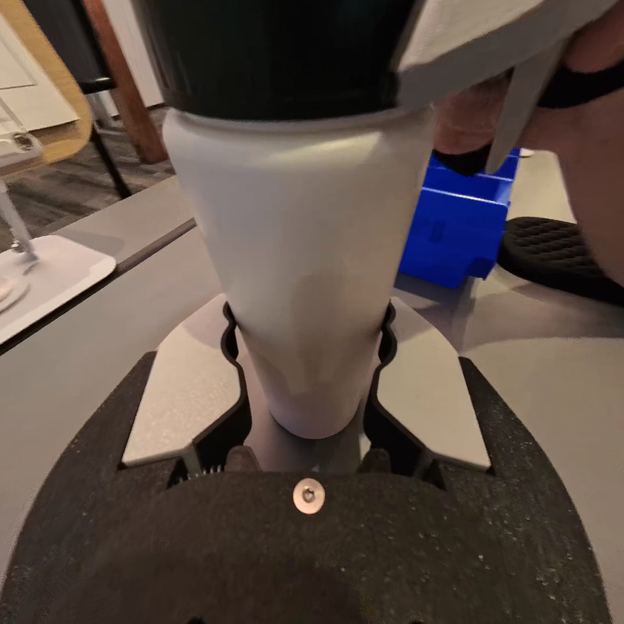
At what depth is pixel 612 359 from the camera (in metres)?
0.225

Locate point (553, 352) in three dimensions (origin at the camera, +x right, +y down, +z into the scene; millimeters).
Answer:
(213, 36, 230)

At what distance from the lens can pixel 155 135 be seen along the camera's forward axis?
2463mm

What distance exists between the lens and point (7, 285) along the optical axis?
286 millimetres

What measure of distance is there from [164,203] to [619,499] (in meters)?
0.595

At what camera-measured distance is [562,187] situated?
0.442 m

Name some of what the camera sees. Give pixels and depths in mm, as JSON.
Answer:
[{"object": "grey table", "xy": [101, 320], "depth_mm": 265}]

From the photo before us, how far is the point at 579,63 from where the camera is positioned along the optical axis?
2.77 inches

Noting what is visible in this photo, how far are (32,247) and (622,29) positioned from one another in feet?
1.603

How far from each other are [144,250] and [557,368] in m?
0.466

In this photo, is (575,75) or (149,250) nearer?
(575,75)

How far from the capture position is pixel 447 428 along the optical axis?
66 millimetres

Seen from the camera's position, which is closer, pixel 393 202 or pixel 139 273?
pixel 393 202

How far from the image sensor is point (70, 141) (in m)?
0.243

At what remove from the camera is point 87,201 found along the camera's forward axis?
2077 mm

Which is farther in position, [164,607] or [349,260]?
[349,260]

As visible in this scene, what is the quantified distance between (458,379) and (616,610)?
0.573 feet

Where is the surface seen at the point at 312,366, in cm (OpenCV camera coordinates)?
(0.0, 2.2, 10.4)
